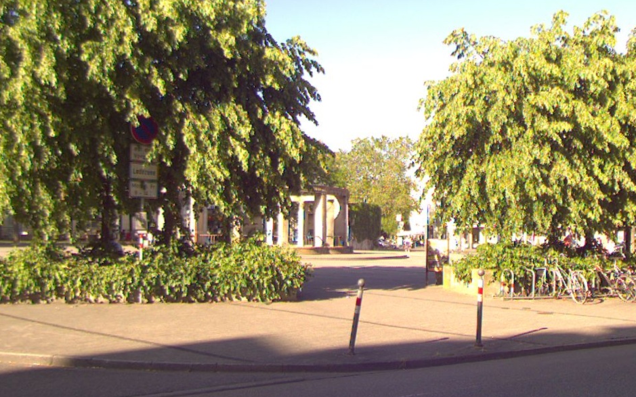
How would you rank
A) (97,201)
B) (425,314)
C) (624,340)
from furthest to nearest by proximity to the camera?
1. (97,201)
2. (425,314)
3. (624,340)

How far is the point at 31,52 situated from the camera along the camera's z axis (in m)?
12.1

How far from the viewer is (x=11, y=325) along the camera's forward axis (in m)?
10.4

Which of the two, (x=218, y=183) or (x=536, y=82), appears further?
(x=536, y=82)

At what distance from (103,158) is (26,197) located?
160 cm

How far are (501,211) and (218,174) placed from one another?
23.4ft

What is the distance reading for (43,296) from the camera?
13.7 meters

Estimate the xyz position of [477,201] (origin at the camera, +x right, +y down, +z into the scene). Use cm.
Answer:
(397, 7, 1624)

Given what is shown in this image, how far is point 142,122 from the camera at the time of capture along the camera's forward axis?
14.0 m

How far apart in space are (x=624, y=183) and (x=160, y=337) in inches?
470

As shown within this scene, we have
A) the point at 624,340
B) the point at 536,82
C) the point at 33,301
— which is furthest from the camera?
the point at 536,82

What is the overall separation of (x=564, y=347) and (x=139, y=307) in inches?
298

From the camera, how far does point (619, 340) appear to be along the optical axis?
9.69 meters

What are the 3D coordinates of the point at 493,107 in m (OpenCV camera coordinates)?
(4.22, -2.09, 15.76)

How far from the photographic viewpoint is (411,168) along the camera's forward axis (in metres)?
18.6

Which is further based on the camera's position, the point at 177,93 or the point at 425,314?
the point at 177,93

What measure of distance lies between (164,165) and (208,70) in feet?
6.98

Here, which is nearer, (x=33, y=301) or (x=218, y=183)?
(x=33, y=301)

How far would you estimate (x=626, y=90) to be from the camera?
53.4 ft

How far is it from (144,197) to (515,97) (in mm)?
8708

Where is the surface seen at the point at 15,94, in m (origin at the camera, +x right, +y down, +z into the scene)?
(-4.96, -1.65, 11.73)

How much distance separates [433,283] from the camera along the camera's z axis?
1758cm

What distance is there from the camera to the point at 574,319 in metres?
11.2
